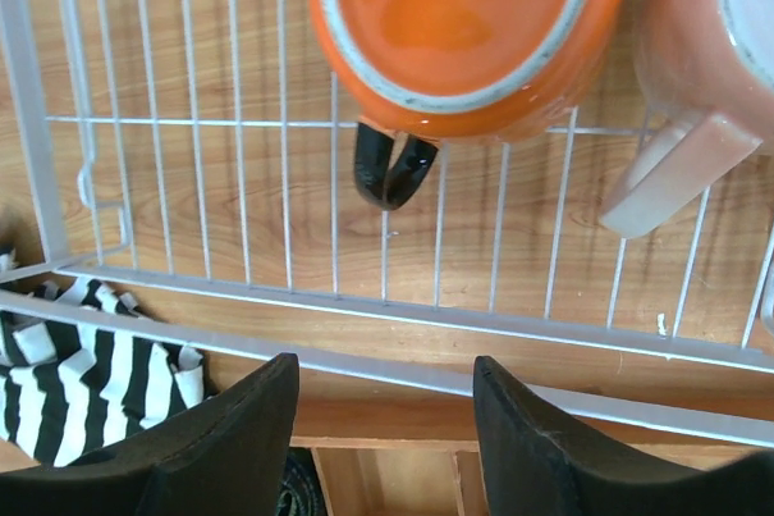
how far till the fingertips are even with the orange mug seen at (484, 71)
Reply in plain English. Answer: 1.8 in or so.
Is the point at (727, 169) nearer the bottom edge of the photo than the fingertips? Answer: No.
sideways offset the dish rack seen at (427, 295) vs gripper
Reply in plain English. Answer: 0.8 in to the right or so.
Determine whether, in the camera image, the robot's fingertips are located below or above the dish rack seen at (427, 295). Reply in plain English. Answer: In the camera image, the robot's fingertips are below the dish rack seen at (427, 295).
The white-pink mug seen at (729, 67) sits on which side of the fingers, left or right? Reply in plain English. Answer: Right, that's it.
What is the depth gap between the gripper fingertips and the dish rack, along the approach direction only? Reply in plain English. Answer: 4.4 in along the approach axis.
